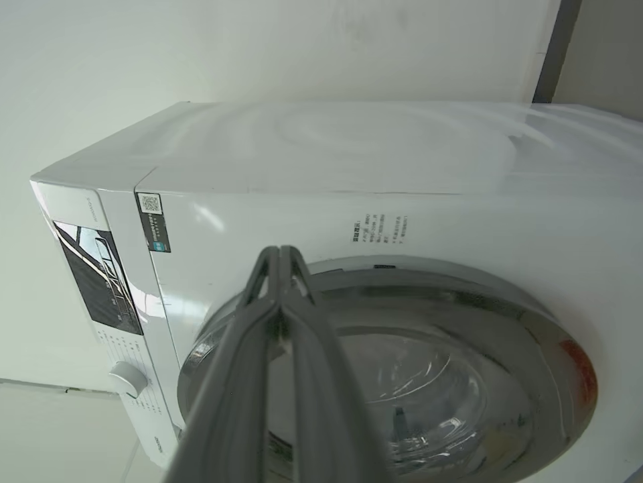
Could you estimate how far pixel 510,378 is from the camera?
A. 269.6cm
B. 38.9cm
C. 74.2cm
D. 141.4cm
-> B
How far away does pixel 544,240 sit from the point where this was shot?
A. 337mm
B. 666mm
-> A
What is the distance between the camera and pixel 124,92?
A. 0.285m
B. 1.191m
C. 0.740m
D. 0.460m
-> C
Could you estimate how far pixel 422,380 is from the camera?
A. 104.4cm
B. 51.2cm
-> B
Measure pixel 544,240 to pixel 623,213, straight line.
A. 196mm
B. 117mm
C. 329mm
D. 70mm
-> D
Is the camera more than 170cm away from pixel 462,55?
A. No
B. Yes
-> A
